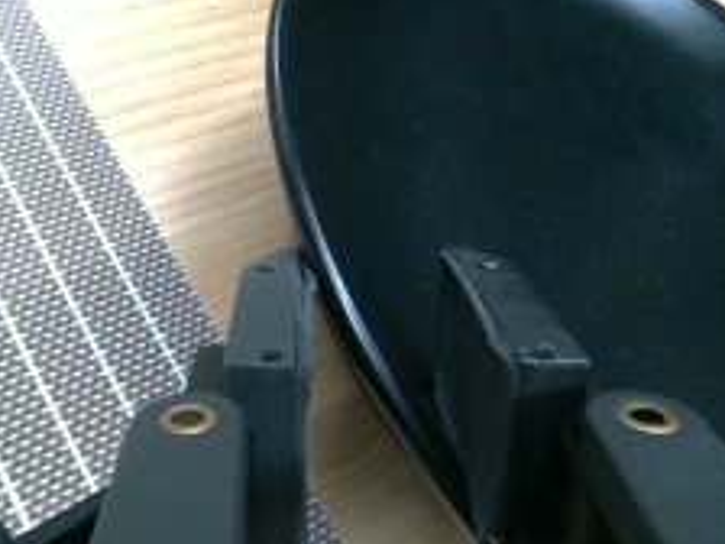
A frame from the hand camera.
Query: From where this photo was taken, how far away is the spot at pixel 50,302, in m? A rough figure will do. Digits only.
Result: 0.14
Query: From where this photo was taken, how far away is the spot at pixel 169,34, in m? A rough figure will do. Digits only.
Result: 0.19
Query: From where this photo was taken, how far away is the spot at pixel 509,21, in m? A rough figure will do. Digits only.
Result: 0.20
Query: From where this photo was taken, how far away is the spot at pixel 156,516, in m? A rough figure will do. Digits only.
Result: 0.06
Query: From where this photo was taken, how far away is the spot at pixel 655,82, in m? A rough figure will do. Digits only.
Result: 0.22
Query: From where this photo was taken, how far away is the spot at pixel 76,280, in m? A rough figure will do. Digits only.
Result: 0.14
